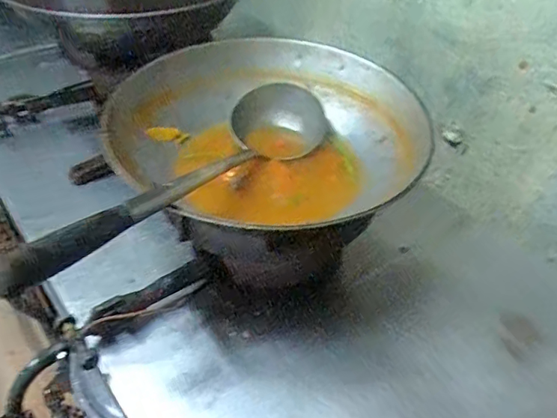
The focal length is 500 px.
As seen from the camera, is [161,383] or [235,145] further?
[235,145]

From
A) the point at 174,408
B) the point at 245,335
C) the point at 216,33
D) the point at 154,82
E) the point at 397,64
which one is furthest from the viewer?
the point at 397,64

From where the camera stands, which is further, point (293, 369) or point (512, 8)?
point (512, 8)

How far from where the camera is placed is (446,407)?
60.4 centimetres

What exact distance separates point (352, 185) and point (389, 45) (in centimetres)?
57.1

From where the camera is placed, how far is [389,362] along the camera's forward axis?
63.1 cm

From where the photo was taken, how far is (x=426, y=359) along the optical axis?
642 mm

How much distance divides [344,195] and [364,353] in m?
0.211

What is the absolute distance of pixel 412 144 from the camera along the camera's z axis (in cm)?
67.8

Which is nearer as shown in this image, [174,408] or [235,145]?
[174,408]

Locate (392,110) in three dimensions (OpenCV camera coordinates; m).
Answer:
(0.162, -0.139, 0.709)

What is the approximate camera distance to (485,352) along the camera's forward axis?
0.666 meters

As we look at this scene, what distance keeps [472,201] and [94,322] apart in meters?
0.743

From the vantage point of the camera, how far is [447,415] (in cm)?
59.7

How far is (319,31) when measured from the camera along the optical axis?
1.173 metres

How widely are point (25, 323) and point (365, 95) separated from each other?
4.590 ft

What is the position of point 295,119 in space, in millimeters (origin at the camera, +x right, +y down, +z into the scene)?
(26, -138, 774)

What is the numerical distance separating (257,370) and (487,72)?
25.39 inches

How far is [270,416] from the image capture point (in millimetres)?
587

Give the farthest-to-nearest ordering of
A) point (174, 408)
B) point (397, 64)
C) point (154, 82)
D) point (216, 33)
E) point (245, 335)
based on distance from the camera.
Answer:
point (397, 64)
point (216, 33)
point (154, 82)
point (245, 335)
point (174, 408)

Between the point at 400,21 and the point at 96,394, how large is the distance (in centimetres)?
98.5

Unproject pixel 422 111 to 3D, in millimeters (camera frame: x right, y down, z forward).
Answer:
(195, -132, 678)

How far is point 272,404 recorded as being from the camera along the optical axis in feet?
1.963
